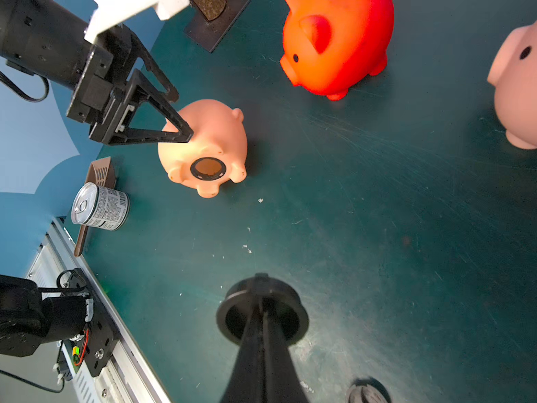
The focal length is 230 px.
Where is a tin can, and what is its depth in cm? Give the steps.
Location: (100, 206)
Opposite edges: (74, 199), (126, 216)
Span in the image = sqrt((126 - 74)^2 + (216 - 199)^2) = 55 px
True span ≈ 10.0 cm
Distance = focal length * true span / span in the image = 230 * 10.0 / 55 = 41.8 cm
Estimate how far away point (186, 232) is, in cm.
36.4
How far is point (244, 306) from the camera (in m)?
0.095
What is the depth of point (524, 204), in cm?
19.0
